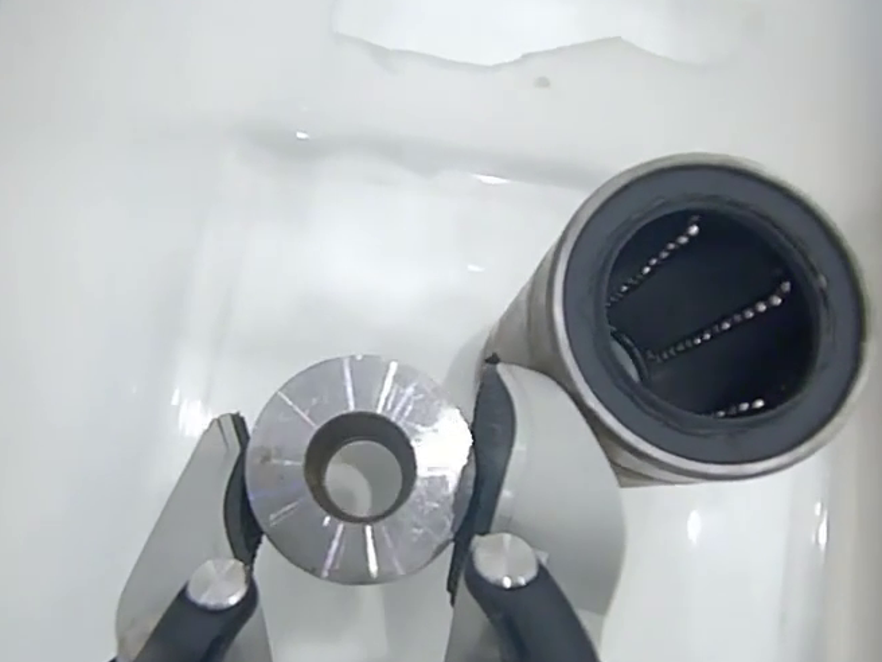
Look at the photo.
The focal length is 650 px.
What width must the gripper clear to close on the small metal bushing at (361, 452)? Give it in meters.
It's about 0.038 m across.
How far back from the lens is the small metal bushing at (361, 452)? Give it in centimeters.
I'd estimate 11.8 cm.
